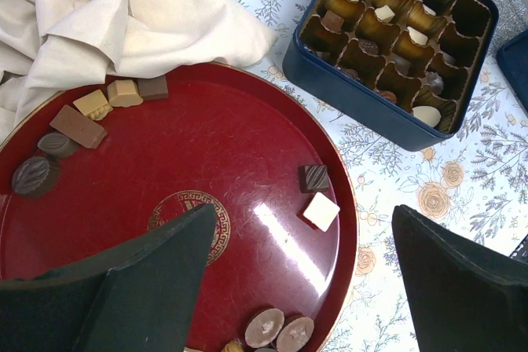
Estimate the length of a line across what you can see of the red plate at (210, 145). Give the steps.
True size: about 29.5 cm
Opposite edges: (3, 145), (356, 250)
Apparent size = sqrt((356 - 3)^2 + (250 - 145)^2) = 368 px
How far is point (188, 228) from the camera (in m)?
0.116
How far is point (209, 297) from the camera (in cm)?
29.0
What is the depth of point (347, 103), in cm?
33.8
